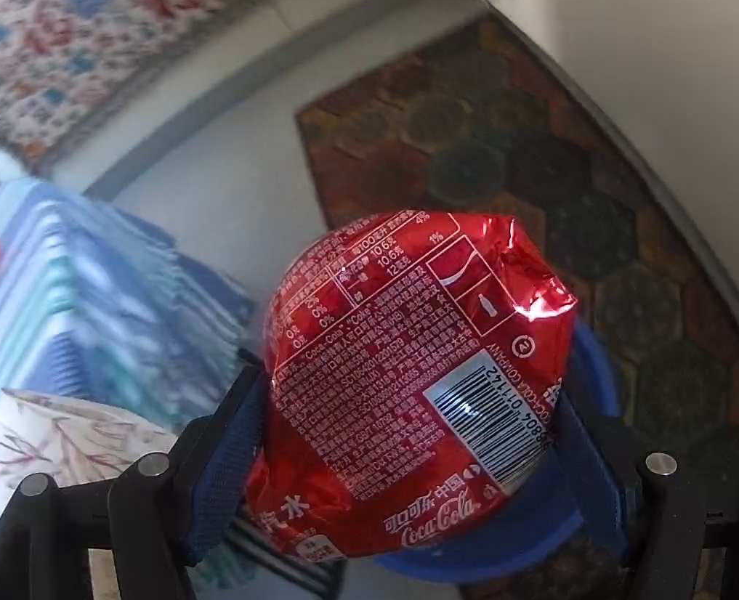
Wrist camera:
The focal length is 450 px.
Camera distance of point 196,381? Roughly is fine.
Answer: 41 cm.
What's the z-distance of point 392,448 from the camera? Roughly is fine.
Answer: 10 cm.
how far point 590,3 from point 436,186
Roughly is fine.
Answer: 37 cm.
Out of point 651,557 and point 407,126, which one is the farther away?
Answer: Point 407,126.
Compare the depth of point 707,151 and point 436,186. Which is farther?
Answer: Point 436,186.
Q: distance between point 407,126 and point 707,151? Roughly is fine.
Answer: 53 cm.
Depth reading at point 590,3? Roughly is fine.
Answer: 38 cm.
